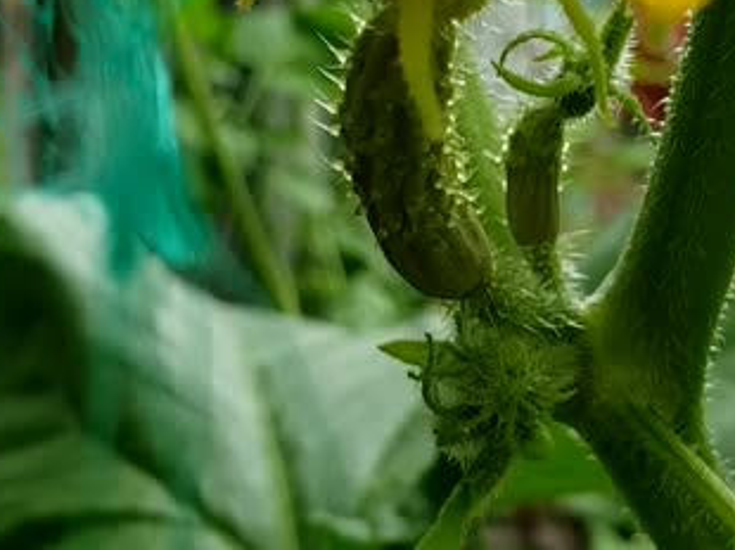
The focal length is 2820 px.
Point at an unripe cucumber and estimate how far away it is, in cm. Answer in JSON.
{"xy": [408, 171], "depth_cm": 30.3}
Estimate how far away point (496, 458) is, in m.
0.323
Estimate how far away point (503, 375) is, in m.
0.324
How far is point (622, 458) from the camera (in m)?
0.334
